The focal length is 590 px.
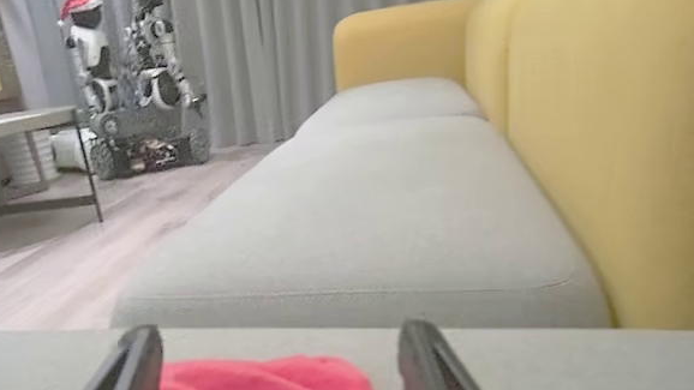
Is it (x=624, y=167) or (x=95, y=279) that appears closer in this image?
(x=624, y=167)

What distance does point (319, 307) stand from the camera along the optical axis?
24.32 inches

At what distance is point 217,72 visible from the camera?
3881mm

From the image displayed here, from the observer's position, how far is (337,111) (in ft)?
6.877

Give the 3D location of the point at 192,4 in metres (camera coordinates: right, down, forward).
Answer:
(-0.963, -1.171, 3.803)

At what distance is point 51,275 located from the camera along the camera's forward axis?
1.754 metres

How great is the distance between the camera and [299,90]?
3.860 m

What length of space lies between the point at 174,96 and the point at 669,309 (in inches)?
128.29

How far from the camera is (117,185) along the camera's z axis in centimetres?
307.1

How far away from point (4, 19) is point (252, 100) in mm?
1560

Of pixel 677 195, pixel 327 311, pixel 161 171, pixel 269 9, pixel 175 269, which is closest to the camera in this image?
pixel 677 195

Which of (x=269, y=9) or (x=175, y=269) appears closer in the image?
(x=175, y=269)

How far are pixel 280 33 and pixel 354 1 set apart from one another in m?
0.474

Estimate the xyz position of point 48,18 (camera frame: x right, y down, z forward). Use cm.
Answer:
(-196.6, -116.7, 390.9)

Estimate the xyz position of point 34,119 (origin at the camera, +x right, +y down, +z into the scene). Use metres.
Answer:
(-1.145, -0.284, 2.117)

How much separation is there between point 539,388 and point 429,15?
8.672 ft

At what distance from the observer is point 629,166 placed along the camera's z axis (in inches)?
24.44

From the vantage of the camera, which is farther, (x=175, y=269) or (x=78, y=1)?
(x=78, y=1)

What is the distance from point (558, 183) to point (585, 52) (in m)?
0.192

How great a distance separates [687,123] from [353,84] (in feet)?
8.283

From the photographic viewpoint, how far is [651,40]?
1.926ft

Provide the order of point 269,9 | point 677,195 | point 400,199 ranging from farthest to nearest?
point 269,9
point 400,199
point 677,195

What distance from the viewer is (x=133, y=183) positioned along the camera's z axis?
308.8 cm
